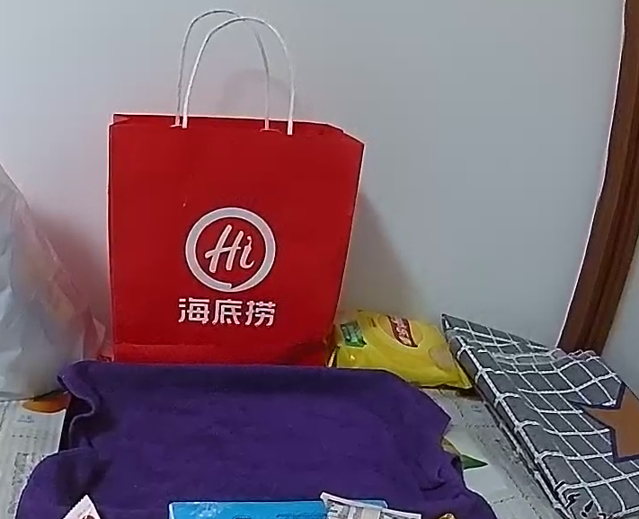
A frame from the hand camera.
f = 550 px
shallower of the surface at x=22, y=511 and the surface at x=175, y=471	surface at x=22, y=511
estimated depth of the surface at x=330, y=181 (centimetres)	51.1
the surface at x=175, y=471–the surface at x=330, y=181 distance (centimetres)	29.3
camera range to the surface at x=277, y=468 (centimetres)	45.2
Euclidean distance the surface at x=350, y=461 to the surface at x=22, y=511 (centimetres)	28.9
